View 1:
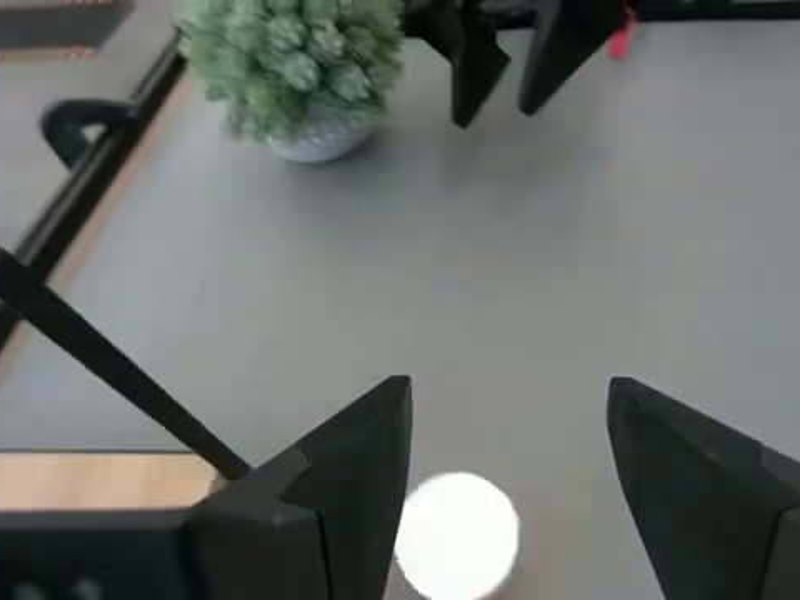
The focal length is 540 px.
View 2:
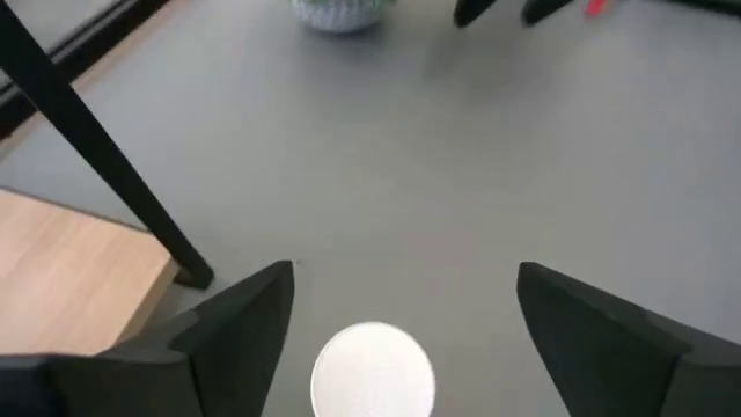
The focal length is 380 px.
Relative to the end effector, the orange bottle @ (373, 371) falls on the left.
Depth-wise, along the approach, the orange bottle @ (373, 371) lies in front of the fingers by 1.2 centimeters.
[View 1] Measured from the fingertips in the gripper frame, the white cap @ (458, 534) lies 1.2 centimeters left, 8.7 centimeters down and 5.7 centimeters forward.
